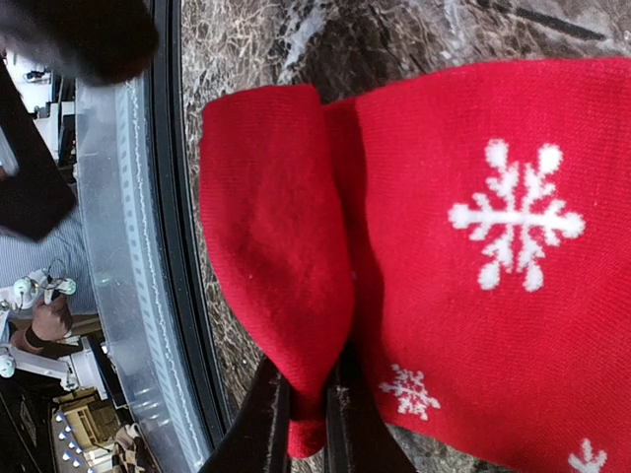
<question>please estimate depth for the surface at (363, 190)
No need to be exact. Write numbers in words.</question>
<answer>Seventy millimetres.</answer>
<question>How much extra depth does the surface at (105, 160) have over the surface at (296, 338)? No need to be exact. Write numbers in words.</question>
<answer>Two hundred fifteen millimetres.</answer>
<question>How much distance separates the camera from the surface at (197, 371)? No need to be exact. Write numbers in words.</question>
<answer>One hundred eighty-five millimetres.</answer>
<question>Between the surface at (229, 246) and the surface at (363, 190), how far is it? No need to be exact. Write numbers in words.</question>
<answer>Thirty millimetres.</answer>
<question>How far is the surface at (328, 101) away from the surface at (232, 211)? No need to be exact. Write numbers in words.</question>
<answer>Thirty-eight millimetres.</answer>
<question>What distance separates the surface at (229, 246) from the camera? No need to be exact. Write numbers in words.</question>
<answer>Sixty-seven millimetres.</answer>
